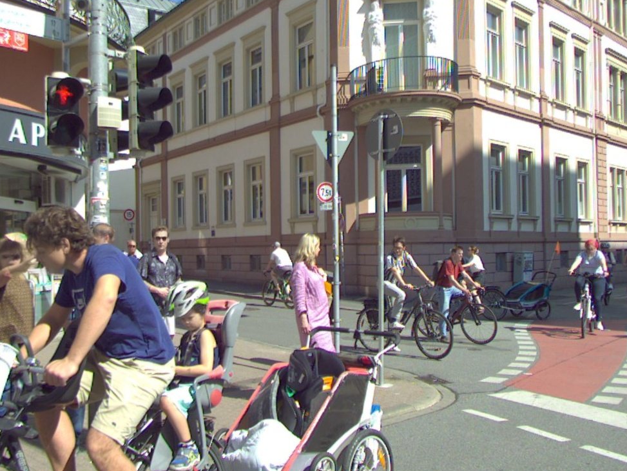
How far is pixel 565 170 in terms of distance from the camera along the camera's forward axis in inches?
1010

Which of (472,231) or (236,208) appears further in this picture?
(236,208)

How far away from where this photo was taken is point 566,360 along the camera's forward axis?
367 inches

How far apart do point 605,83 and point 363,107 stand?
13.7m

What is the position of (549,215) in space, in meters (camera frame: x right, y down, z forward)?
(8.17, -0.67, 23.83)

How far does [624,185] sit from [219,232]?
18.1m

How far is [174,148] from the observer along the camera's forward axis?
2910 centimetres

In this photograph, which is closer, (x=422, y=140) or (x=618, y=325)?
(x=618, y=325)

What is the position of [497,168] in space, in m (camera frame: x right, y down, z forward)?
(5.83, -2.08, 21.61)

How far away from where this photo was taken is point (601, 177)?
90.5 ft

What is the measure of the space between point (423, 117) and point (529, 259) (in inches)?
226

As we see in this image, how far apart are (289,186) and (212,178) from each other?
5.36 meters

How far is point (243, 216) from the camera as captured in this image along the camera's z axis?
2456 centimetres

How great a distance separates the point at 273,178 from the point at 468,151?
263 inches

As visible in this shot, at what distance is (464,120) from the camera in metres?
20.1

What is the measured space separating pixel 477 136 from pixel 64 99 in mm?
16792

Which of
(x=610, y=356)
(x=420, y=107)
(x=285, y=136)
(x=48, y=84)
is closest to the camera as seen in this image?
(x=48, y=84)

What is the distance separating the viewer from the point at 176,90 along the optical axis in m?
5.15

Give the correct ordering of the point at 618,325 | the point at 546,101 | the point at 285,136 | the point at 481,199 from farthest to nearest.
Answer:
the point at 546,101 → the point at 285,136 → the point at 481,199 → the point at 618,325

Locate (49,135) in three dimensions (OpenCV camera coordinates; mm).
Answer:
(-2066, -755, 4788)

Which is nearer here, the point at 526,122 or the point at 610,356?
the point at 610,356

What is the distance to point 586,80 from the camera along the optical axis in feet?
89.4

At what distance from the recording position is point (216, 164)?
1031 inches
